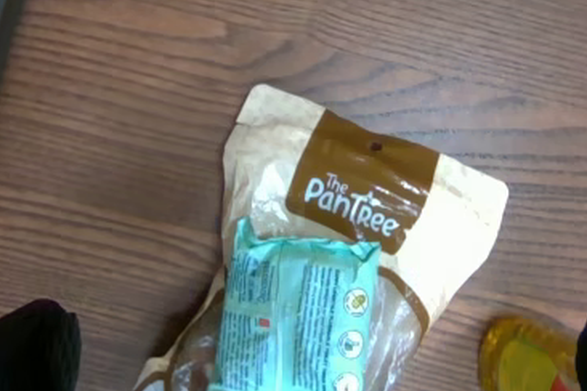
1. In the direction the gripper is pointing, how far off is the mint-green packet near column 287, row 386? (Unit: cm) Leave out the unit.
10.0
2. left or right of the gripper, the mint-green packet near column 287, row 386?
left
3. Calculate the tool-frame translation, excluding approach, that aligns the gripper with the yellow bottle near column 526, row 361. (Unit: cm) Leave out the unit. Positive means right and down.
(10.5, 14.0)
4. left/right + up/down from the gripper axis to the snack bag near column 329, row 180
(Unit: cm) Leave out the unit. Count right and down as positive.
(0.5, 6.2)
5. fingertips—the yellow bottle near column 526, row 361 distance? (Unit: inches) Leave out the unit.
8.3
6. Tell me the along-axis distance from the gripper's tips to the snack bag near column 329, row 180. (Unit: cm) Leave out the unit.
16.5
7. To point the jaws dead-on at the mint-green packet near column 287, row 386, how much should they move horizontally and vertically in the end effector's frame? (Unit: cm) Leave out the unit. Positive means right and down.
(-1.5, 13.8)
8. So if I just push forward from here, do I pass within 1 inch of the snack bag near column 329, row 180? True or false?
false
